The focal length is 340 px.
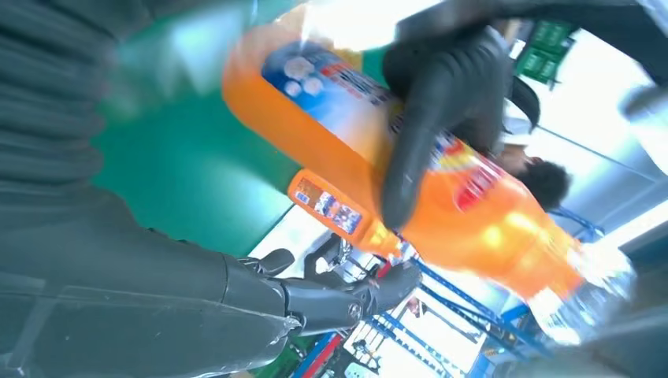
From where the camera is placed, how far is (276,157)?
715 millimetres

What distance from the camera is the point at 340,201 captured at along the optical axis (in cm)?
77.7

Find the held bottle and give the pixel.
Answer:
[347,142]

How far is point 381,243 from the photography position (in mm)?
751
